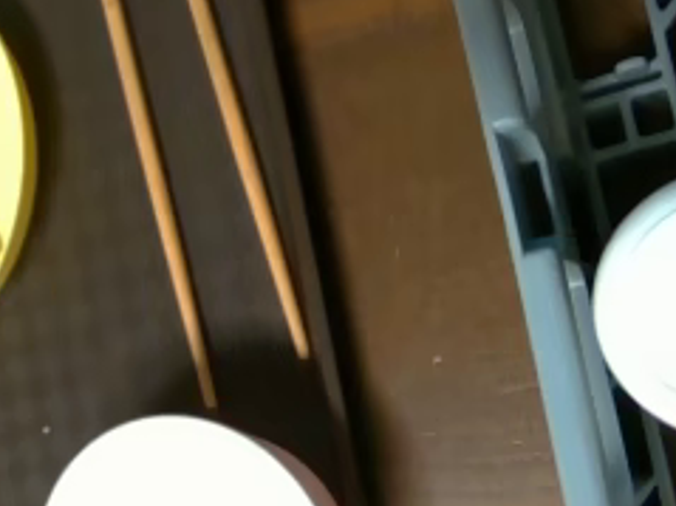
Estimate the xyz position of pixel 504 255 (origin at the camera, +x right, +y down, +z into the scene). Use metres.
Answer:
(0.054, 0.001, 0.314)

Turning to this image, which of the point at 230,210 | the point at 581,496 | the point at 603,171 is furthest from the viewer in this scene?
the point at 230,210

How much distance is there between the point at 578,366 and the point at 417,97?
14.6 cm

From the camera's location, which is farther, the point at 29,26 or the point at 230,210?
the point at 29,26

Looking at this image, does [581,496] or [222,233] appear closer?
[581,496]

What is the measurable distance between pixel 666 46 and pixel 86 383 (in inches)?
9.56

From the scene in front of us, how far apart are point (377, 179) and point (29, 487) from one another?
197 millimetres

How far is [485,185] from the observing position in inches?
12.54

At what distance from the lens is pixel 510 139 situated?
22.0 cm

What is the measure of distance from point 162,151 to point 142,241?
0.120 feet

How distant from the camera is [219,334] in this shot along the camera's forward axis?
1.138 feet

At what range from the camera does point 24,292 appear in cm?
38.2

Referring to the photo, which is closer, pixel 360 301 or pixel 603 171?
pixel 603 171

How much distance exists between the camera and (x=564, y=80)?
0.289m

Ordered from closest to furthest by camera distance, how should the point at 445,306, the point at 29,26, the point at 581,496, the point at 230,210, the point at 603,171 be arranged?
1. the point at 581,496
2. the point at 603,171
3. the point at 445,306
4. the point at 230,210
5. the point at 29,26

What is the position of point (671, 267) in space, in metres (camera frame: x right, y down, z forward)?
(0.071, 0.003, 0.209)

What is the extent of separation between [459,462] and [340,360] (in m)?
0.054

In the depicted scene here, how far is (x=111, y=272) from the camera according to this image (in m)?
0.366

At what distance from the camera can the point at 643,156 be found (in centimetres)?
29.0

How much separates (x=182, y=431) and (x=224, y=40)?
0.150m

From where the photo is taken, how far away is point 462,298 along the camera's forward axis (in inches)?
12.51

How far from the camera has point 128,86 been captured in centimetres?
36.5

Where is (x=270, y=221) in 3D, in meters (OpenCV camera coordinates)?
(-0.026, -0.011, 0.340)
